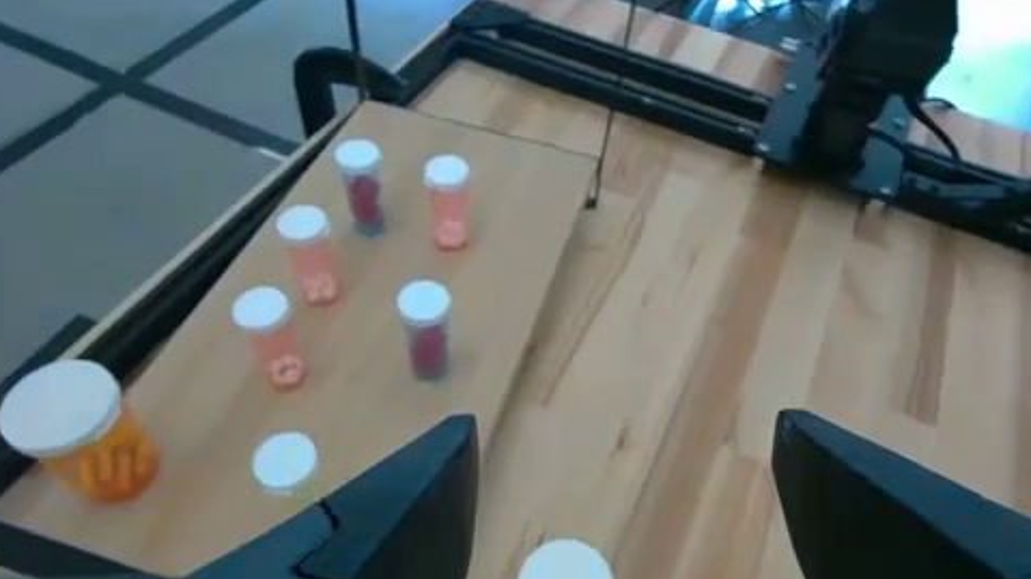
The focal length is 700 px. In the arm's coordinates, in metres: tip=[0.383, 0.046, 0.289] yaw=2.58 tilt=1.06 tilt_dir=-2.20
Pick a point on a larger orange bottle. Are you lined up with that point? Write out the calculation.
Larger orange bottle: pixel (74, 422)
Going straight down, the gripper lands: below the image
Offset right in the image ≈ -0.202 m
Offset up in the image ≈ 0.103 m
Image right, in the arm's axes = (cos(yaw), sin(yaw)) = (cos(2.58), sin(2.58)) = (-0.846, 0.533)
Image up, in the arm's axes = (-sin(yaw), cos(yaw)) = (-0.533, -0.846)
Move = offset right · image right + offset up · image up = -0.202 · (-0.846, 0.533) + 0.103 · (-0.533, -0.846) = (0.116, -0.195) m
Target = tip + move = (0.383, 0.046) + (0.116, -0.195) = (0.499, -0.149) m
Length of the move = √(0.116² + (-0.195)²) = 0.227 m
Lined up (within 0.02 m)? 0.227 ≥ 0.02, so no
